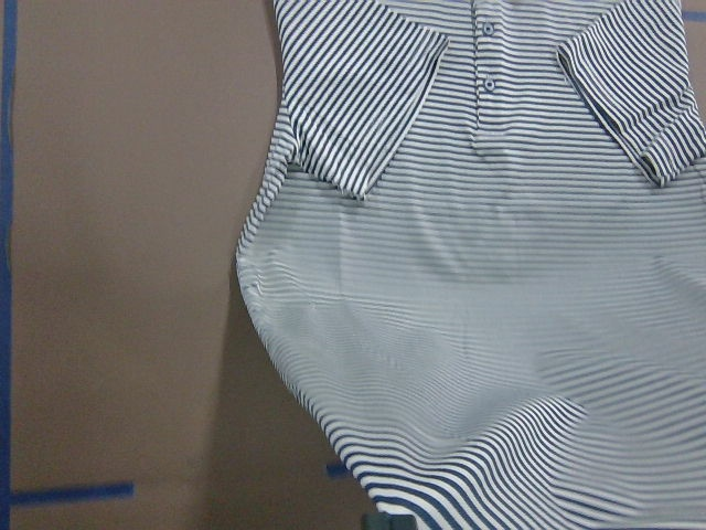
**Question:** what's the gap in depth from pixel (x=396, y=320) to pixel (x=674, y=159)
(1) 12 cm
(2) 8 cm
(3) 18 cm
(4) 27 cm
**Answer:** 2

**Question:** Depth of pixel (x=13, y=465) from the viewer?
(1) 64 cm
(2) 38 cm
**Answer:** 2

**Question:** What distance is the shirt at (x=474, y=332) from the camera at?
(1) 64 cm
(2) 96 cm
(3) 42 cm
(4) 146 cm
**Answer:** 3

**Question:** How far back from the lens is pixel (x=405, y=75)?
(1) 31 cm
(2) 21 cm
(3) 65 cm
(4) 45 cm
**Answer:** 4

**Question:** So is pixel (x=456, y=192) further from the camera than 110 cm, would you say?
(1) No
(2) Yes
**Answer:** 1

